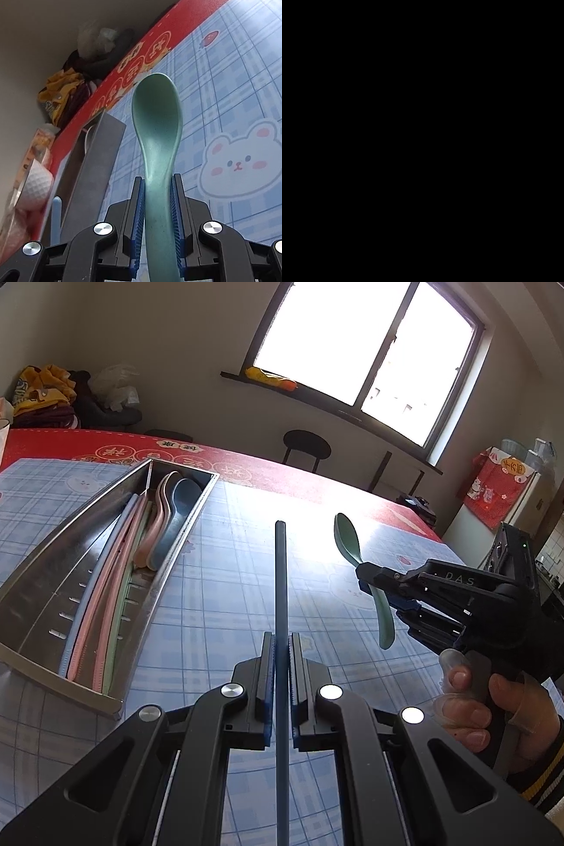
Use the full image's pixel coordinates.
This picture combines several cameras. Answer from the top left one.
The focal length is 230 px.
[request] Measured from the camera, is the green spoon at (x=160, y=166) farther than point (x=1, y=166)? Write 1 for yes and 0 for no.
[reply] 0
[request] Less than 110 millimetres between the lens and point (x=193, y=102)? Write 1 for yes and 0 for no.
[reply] 0
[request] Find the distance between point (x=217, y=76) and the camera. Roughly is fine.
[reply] 197 millimetres
